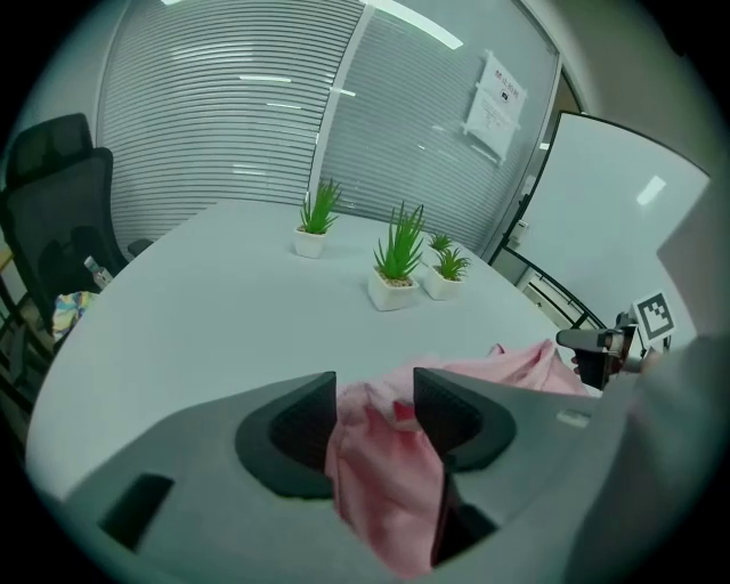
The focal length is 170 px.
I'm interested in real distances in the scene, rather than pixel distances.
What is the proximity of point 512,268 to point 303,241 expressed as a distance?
6.106 feet

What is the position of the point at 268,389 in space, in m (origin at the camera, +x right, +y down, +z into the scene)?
(-0.043, 0.043, 0.061)

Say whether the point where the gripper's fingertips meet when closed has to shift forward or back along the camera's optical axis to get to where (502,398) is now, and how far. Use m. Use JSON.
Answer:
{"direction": "back", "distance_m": 0.065}

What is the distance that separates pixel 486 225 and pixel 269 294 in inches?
46.34

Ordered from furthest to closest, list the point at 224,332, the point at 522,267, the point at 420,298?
the point at 522,267 → the point at 420,298 → the point at 224,332

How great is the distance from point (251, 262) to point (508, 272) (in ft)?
6.243

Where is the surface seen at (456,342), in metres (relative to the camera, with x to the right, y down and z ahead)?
(0.117, 0.073, 0.211)

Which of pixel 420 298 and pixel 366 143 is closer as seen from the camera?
pixel 420 298

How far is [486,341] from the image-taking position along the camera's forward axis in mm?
227

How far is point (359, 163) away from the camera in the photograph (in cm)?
56.3

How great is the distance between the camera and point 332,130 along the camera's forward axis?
18.30 inches

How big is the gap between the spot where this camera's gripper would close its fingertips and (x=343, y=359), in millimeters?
56

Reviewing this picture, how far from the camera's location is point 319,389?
0.236 feet

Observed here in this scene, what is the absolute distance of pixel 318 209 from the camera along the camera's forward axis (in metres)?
0.250

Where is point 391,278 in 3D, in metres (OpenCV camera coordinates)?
(0.028, -0.012, 0.217)

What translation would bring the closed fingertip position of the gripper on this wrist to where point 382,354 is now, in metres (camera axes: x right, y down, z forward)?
(0.006, 0.014, 0.060)

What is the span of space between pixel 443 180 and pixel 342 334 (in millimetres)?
825

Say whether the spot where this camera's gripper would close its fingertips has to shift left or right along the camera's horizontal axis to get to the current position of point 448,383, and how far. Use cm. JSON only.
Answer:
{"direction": "right", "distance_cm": 2.7}

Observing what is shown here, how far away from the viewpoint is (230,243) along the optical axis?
259 mm

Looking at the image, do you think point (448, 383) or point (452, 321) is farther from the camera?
point (452, 321)

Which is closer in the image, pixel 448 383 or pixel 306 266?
pixel 448 383

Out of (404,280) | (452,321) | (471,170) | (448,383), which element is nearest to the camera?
(448,383)

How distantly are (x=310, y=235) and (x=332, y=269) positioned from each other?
66 mm

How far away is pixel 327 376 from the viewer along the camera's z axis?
0.275 feet

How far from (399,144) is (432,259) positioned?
1.692 feet

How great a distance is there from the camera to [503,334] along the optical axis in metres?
0.253

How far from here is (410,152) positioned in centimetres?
57.3
